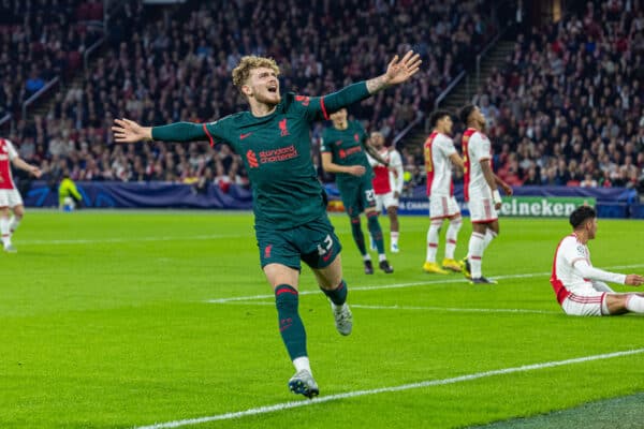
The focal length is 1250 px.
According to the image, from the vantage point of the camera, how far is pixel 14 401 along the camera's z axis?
8445 millimetres

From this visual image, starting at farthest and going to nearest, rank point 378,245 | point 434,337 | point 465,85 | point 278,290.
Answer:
point 465,85
point 378,245
point 434,337
point 278,290

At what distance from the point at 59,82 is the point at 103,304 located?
141 feet

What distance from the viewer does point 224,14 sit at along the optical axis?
54875 mm

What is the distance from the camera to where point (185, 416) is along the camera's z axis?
25.6 ft

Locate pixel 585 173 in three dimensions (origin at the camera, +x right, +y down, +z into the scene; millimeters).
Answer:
(8230, -1291, 39000)

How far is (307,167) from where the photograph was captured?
29.5 feet

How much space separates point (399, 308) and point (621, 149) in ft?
88.9

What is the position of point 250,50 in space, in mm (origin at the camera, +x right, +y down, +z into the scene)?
(-3003, -6886, 52531)

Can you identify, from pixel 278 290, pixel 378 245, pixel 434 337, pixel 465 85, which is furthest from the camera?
pixel 465 85

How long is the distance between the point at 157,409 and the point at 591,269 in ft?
18.4

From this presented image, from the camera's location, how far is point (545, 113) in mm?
42531

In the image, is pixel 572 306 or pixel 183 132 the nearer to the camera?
pixel 183 132

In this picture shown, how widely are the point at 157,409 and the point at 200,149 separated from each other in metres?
42.1

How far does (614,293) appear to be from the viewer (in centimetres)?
1286

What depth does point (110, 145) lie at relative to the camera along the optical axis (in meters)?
52.1

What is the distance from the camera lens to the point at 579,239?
41.4ft

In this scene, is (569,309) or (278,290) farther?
(569,309)

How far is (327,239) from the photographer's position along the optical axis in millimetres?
8984

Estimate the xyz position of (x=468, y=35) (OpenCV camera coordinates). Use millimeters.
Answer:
(5617, -6852, 47875)

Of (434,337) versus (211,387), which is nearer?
(211,387)

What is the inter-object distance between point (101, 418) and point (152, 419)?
343mm

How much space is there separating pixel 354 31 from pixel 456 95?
5.29 metres
